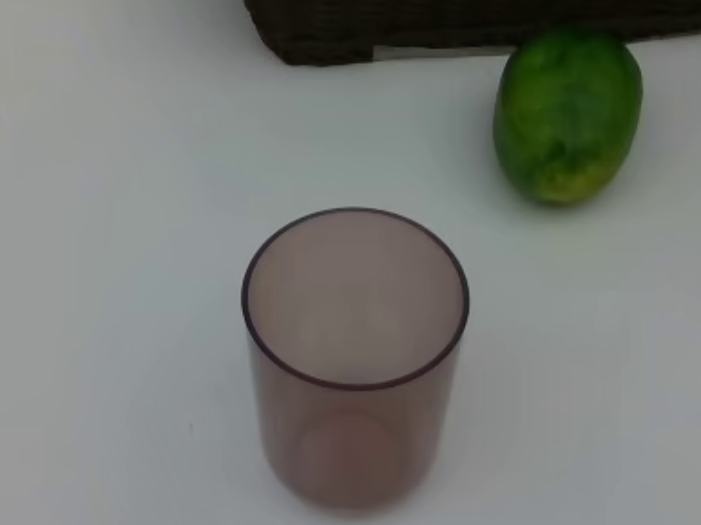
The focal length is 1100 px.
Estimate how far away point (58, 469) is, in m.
0.417
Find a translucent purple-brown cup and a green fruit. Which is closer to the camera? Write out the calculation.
Translucent purple-brown cup: at (354, 290), depth ≈ 38.0 cm
Green fruit: at (571, 84), depth ≈ 45.1 cm
Depths: 38.0 < 45.1
Closer to the camera: translucent purple-brown cup
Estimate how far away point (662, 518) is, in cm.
40.2
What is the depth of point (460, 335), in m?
0.330
